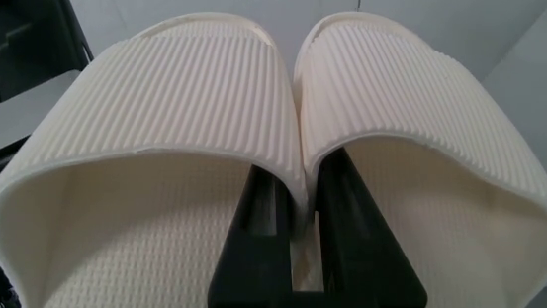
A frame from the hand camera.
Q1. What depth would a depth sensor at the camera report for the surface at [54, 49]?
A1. 36.7cm.

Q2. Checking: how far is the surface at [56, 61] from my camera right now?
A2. 36.2cm.

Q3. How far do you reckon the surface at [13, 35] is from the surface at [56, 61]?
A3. 6.4cm.

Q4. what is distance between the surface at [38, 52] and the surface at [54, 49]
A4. 1.8cm.

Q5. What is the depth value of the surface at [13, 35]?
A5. 37.0cm.

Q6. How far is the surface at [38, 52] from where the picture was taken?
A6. 36.5cm.

